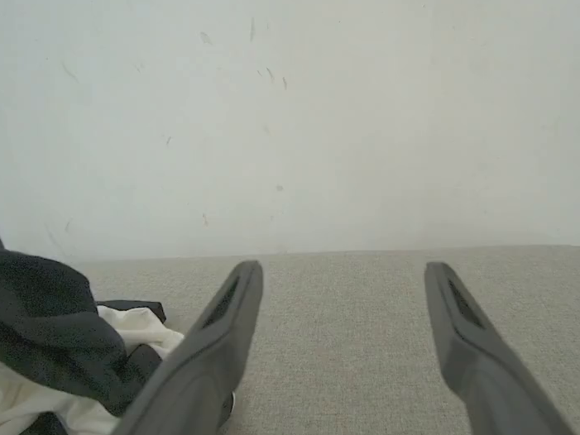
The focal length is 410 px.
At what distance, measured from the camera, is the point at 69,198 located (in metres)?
0.677

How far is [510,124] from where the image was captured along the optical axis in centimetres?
52.4

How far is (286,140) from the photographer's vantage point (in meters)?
0.582

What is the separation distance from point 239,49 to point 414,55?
227mm

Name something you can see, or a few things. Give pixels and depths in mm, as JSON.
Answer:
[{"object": "pale wall", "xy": [349, 74], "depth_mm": 532}]

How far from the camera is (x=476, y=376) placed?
0.231 ft

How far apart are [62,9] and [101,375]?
1.739ft

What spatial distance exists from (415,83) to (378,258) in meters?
0.243

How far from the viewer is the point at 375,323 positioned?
1.113ft

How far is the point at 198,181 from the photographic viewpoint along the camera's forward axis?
63.1 cm

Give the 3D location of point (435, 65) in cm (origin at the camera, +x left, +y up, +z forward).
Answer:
(-18.7, 19.7, 50.9)

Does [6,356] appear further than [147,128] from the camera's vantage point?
No

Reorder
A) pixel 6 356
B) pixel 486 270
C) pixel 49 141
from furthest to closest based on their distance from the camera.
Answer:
pixel 49 141, pixel 486 270, pixel 6 356

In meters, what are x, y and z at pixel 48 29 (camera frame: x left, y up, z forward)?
(0.315, 0.247, 0.570)

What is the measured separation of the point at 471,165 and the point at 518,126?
81 mm

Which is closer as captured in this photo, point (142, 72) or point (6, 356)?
point (6, 356)

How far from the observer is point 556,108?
50.5 centimetres

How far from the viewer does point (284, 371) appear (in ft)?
0.977
